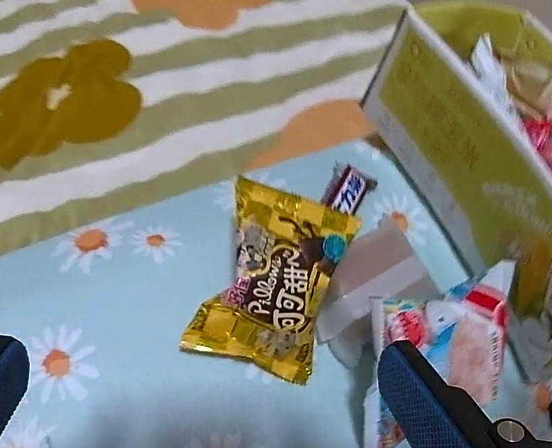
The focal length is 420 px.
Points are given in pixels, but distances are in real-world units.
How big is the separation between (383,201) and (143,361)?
23.6 cm

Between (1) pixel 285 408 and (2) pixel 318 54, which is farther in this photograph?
(2) pixel 318 54

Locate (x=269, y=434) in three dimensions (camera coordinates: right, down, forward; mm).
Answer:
(0, 135, 244)

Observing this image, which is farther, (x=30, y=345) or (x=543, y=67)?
(x=543, y=67)

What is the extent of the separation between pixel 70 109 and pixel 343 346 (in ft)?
1.727

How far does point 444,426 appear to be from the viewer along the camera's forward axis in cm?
7.9

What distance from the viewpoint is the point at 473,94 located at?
0.870ft

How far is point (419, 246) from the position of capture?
34.3cm

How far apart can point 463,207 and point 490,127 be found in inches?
3.05

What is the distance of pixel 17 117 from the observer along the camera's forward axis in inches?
21.03

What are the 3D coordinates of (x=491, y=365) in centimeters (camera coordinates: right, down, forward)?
(14.0, 8.7, 22.9)

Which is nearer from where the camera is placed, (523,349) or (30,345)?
(30,345)

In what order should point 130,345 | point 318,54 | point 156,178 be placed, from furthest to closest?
1. point 318,54
2. point 156,178
3. point 130,345

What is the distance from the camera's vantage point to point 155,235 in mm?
302

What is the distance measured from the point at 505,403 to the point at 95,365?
0.320 meters

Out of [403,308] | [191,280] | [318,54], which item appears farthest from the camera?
[318,54]

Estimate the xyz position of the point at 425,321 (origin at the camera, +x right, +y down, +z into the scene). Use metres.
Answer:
(0.086, 0.054, 0.222)

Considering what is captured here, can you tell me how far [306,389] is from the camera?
26.5 centimetres

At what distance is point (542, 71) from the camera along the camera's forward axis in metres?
0.350

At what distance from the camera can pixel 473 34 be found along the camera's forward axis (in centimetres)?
38.6

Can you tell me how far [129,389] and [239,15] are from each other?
0.745 m

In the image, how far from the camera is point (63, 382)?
0.229 meters

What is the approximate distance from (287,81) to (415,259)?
1.588 feet
